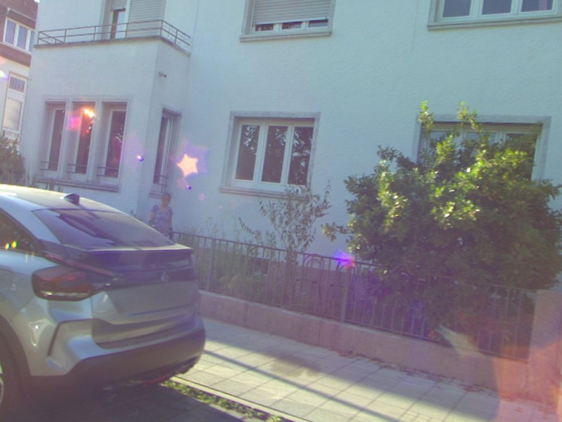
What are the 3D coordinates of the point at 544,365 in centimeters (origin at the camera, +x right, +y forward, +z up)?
(265, 576, -150)

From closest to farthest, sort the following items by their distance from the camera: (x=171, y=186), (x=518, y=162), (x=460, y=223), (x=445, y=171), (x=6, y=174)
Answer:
(x=460, y=223), (x=518, y=162), (x=445, y=171), (x=6, y=174), (x=171, y=186)

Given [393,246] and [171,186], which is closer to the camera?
[393,246]

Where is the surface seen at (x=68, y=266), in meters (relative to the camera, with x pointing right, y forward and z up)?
(-1.25, 3.15, -0.31)

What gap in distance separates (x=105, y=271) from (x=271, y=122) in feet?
26.8

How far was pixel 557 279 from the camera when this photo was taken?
292 inches

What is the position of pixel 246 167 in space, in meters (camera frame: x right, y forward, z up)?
(-0.92, 14.48, 1.09)

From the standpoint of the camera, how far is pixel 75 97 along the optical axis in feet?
39.8

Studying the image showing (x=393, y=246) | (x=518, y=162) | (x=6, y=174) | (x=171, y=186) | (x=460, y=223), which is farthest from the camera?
(x=171, y=186)

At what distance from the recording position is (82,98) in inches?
474

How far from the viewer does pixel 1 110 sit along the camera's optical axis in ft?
75.6

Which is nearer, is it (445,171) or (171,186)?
(445,171)

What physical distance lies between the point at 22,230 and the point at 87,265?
65cm

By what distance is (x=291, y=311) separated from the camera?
7893 mm

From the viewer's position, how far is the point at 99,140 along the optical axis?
11.7 m

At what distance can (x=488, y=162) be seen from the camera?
19.9 feet

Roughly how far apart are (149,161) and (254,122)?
229 cm

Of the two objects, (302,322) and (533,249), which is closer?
(533,249)

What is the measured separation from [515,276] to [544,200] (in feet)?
5.24

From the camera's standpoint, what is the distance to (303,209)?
850 cm

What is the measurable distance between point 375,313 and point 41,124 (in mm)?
9108

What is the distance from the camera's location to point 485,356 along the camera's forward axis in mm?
6013

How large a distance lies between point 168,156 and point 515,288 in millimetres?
7973
